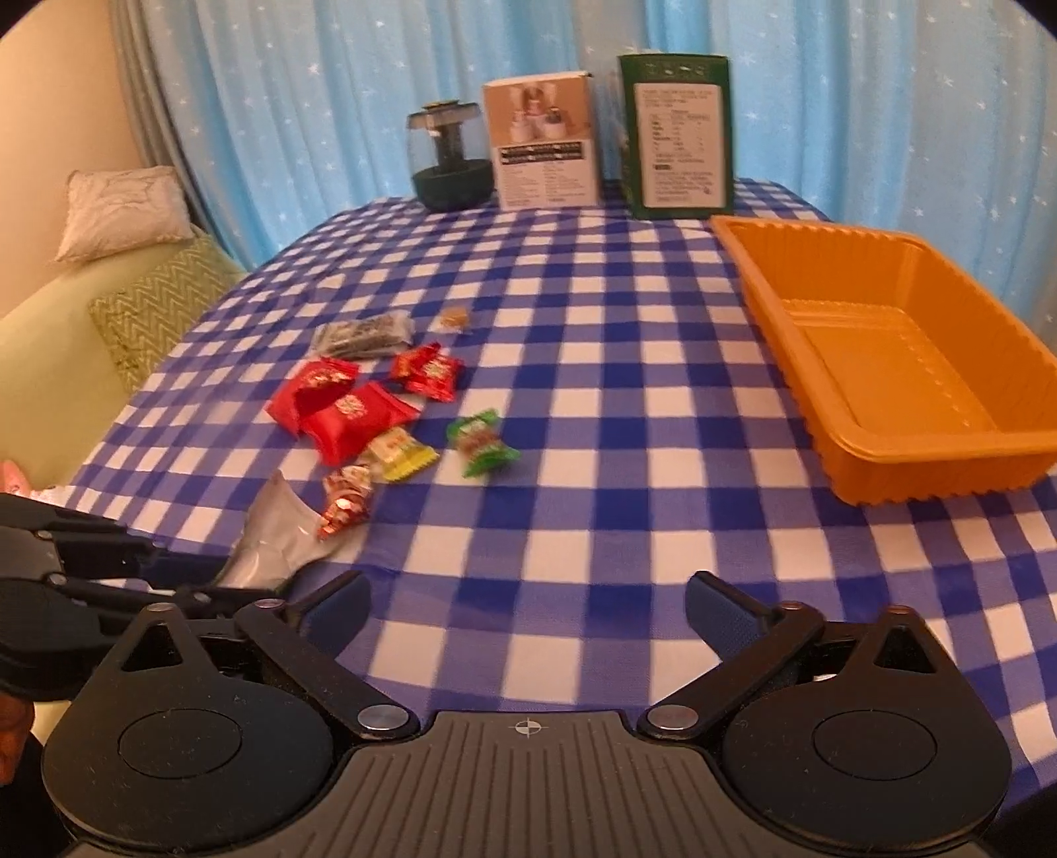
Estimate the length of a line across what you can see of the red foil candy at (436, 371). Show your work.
Actual size ≈ 2.9 cm
Edges: (428, 397), (441, 355)
Apparent size = √((441 − 428)² + (397 − 355)²) = 44 px
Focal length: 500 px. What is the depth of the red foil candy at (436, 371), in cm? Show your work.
Distance = focal length × actual size / apparent size = 500 × 2.9 / 44 = 33.0 cm
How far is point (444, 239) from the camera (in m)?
0.55
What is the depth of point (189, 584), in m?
0.18
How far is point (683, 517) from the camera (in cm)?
22.1
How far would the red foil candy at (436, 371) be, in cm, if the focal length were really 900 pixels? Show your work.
Distance = focal length × actual size / apparent size = 900 × 2.9 / 44 = 59.3 cm
